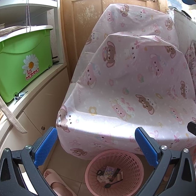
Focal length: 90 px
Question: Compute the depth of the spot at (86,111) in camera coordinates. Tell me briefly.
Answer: That's 26.4cm.

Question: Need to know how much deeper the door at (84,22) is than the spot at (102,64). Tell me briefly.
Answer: Depth difference is 20.3cm.

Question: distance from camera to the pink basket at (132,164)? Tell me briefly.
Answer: 34.1cm.

